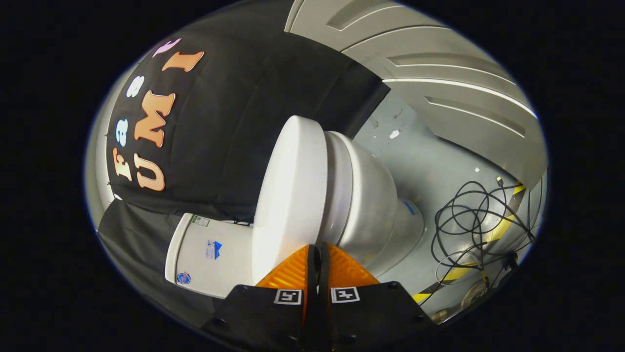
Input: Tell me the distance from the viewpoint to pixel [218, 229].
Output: 0.554 meters
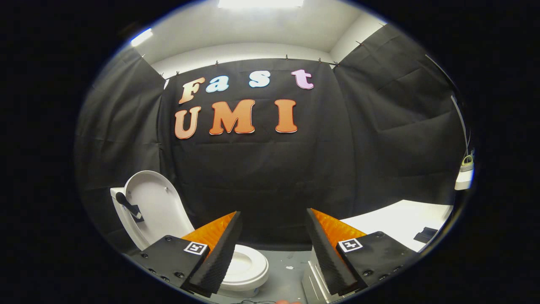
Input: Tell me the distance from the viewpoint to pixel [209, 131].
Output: 1.265 meters
